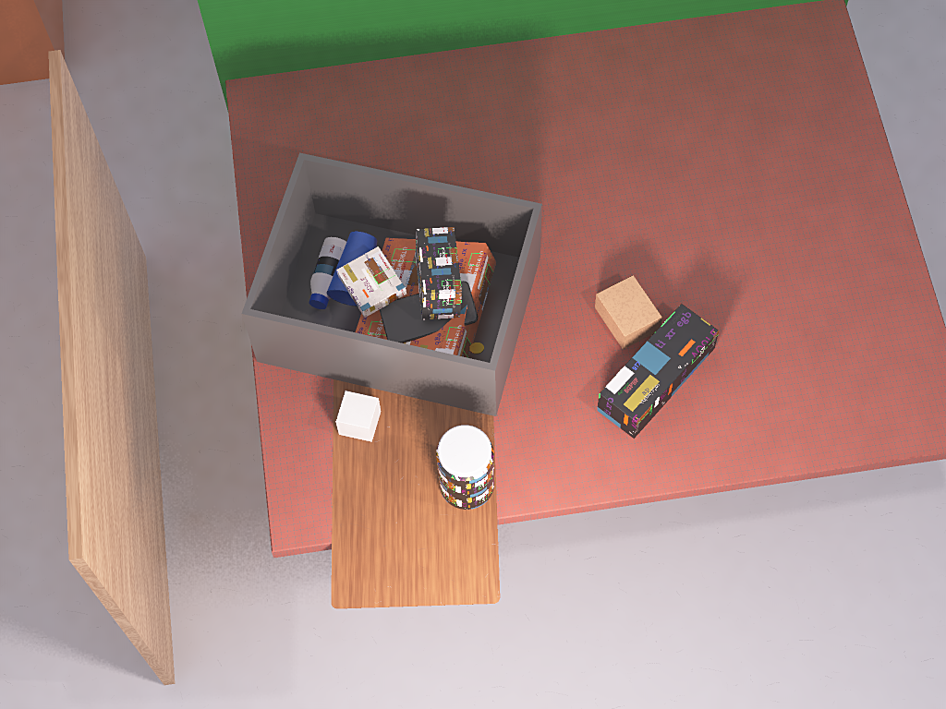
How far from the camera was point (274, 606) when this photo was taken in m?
3.078

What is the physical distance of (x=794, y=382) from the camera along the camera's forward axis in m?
2.598

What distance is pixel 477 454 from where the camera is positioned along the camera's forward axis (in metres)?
2.398

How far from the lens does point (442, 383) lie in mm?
2522

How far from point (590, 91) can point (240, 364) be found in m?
0.947

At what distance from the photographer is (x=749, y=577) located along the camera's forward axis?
10.115ft

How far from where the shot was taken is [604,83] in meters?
2.859

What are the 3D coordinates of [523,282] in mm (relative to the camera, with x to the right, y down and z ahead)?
(79, -112, 2543)

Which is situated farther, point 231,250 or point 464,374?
point 231,250

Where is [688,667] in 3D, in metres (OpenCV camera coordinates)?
(0.400, 0.581, 3.009)

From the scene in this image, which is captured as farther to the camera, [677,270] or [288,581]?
[288,581]

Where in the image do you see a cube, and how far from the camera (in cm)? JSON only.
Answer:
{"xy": [358, 415], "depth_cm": 253.0}

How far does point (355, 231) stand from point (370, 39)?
0.358 meters

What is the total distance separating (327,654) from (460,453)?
2.627 feet

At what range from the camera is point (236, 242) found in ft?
11.250

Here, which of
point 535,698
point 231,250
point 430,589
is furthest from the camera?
point 231,250

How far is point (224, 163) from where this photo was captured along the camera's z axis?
3515 mm

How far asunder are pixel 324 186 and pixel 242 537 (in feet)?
2.683
